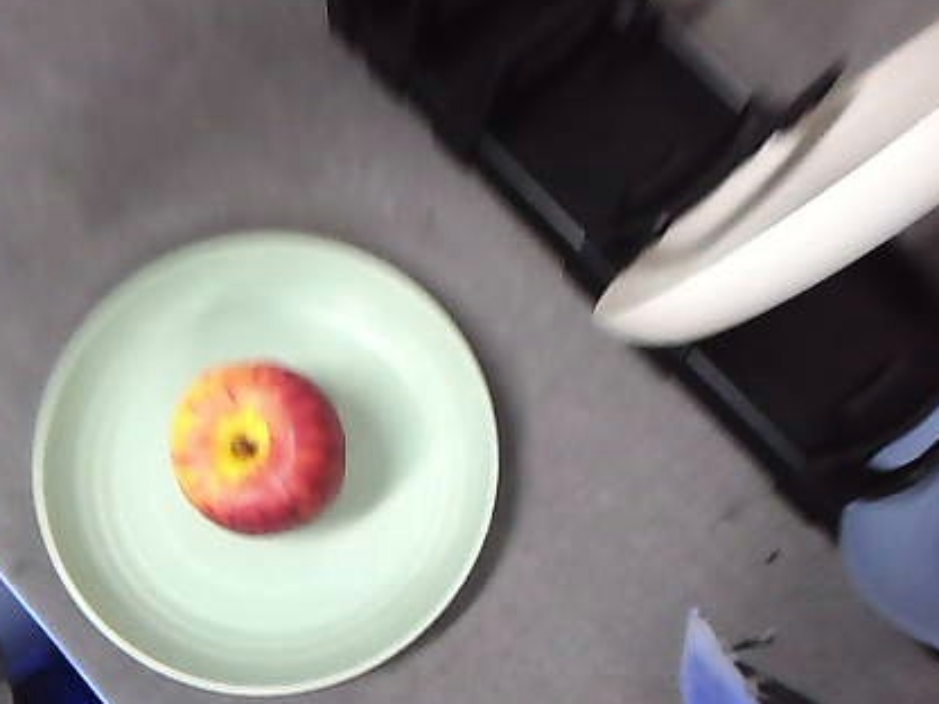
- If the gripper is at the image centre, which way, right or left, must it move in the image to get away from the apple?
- right
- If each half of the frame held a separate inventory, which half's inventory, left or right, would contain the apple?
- left
